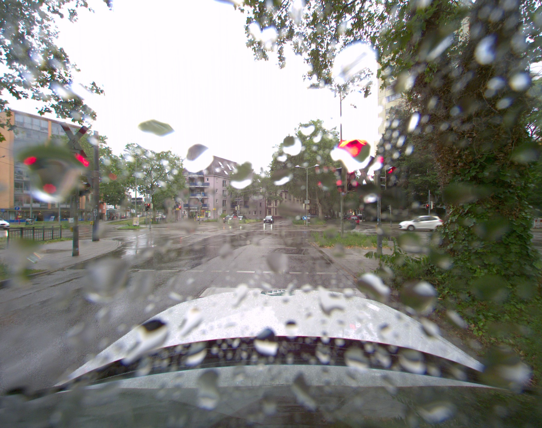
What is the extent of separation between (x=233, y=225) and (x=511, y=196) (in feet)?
122

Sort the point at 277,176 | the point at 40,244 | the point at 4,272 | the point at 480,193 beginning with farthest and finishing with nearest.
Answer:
1. the point at 277,176
2. the point at 480,193
3. the point at 40,244
4. the point at 4,272

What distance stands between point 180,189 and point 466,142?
3994cm

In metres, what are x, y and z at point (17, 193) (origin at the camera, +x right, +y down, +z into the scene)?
(-53.16, -3.94, 41.88)

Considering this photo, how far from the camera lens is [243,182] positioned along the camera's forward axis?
58.5m

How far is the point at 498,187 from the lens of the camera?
2368cm

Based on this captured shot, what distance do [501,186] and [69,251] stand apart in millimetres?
37607

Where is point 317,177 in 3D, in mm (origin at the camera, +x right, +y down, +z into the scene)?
(7888, -6382, 37693)

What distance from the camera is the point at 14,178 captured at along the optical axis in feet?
136

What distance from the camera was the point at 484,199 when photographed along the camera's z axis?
26.1 m

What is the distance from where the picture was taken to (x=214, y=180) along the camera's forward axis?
5371 cm

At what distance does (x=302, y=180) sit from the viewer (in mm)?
37868

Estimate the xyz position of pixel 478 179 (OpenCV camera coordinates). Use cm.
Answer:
(2341, -380, 2334)

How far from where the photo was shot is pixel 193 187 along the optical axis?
5310cm

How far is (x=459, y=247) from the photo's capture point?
3076 mm

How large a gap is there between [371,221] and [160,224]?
130 feet

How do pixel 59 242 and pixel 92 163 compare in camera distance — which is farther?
pixel 59 242

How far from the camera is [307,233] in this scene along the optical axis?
27546 mm

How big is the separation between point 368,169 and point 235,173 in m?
50.6

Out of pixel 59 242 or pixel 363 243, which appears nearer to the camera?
pixel 363 243

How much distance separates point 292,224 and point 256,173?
2695 cm

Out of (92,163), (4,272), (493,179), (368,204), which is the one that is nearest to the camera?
(4,272)

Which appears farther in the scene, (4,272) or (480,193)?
(480,193)
